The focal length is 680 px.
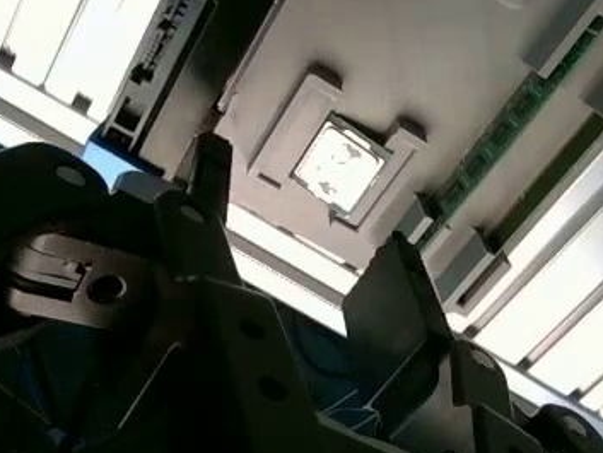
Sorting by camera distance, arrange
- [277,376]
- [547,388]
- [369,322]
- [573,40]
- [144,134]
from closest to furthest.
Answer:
[277,376]
[369,322]
[144,134]
[573,40]
[547,388]

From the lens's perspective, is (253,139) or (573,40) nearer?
(573,40)

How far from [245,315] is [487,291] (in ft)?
0.860

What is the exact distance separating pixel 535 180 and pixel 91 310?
0.896ft

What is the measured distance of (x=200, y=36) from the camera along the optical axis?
15.7 centimetres

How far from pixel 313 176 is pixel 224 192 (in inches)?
7.54

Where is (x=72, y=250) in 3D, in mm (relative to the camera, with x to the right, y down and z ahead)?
(-33, 3, 96)

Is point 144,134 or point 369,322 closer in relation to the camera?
point 369,322

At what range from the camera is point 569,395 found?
0.402 metres

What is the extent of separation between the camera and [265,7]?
0.504 feet

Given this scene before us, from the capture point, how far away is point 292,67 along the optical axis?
1.005ft

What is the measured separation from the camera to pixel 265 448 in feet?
0.231

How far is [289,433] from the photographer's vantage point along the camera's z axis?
7.4cm

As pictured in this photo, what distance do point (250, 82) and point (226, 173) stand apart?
180 mm

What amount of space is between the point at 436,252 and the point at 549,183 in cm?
6.1

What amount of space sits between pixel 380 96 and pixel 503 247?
93mm

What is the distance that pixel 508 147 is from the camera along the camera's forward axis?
29.6 cm

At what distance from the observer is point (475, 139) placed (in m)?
0.323

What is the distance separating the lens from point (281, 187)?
321 millimetres

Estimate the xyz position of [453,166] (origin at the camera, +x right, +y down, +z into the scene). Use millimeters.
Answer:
(71, -28, 329)

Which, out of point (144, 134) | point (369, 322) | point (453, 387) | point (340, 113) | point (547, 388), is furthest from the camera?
point (547, 388)

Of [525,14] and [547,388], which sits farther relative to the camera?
[547,388]

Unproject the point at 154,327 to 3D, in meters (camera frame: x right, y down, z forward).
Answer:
(-0.022, 0.015, 0.100)
